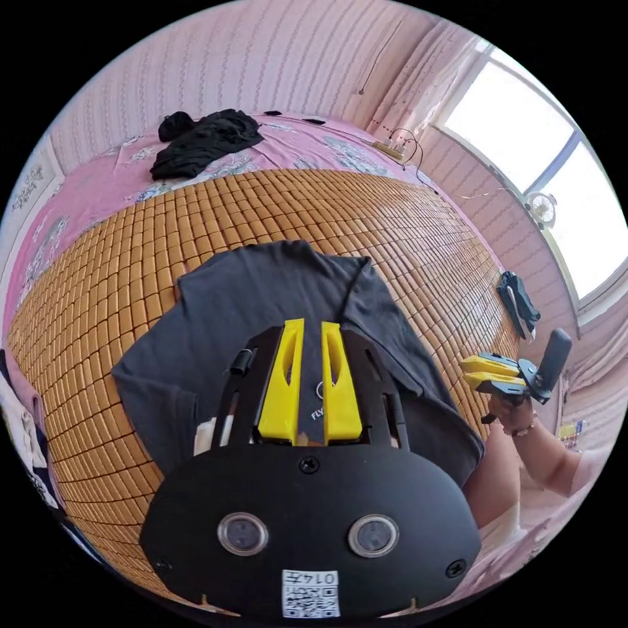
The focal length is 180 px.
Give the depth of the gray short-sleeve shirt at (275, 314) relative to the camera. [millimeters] 232
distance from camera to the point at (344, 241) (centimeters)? 32.7
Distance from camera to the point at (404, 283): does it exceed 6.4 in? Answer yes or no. yes
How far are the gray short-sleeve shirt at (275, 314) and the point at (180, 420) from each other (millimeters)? 171
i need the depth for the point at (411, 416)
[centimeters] 22.5
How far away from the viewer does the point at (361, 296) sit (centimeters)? 28.1
